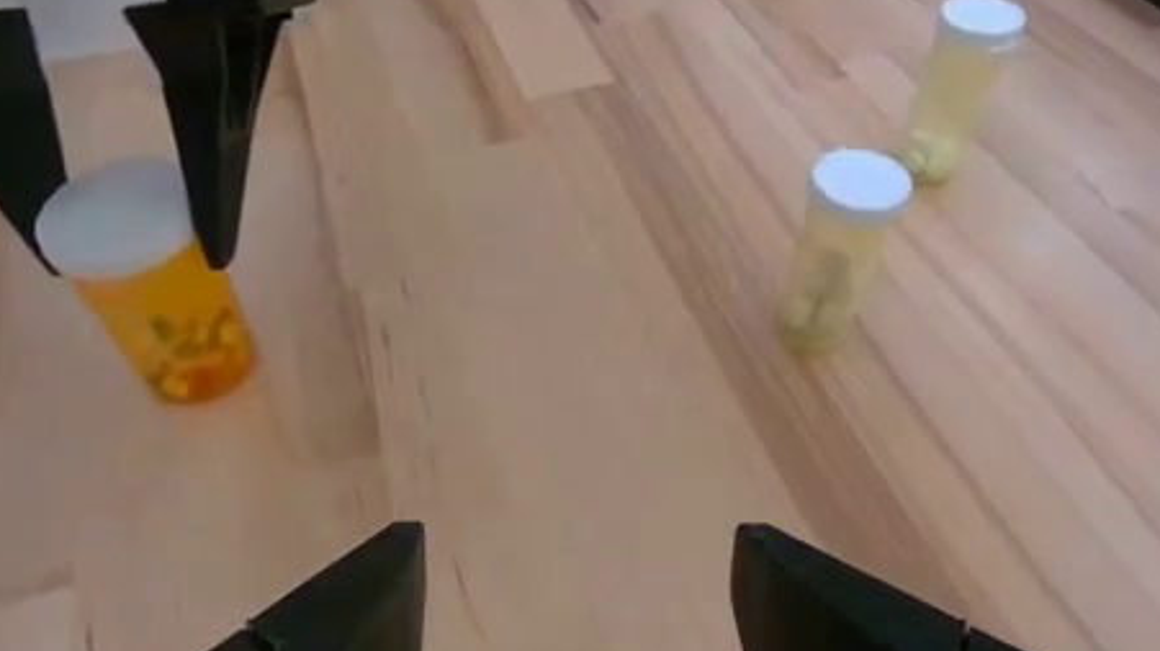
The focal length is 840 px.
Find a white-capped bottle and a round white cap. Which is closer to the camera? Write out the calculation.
White-capped bottle: at (983, 19), depth: about 27.1 cm
Round white cap: at (114, 222), depth: about 22.6 cm
Comparison: 22.6 < 27.1
Closer to the camera: round white cap
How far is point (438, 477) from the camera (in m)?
0.249
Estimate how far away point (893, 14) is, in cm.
38.9
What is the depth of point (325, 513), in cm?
24.4
